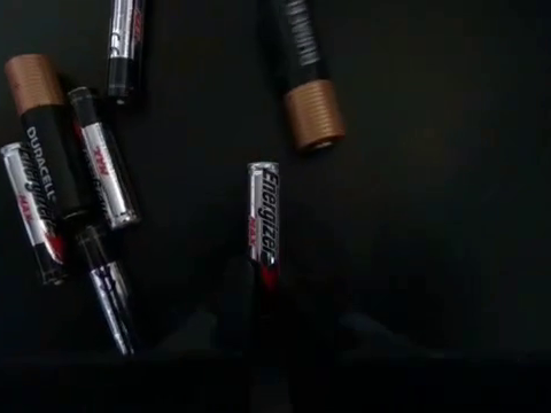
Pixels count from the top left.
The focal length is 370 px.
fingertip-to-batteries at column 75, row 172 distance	6.2 centimeters
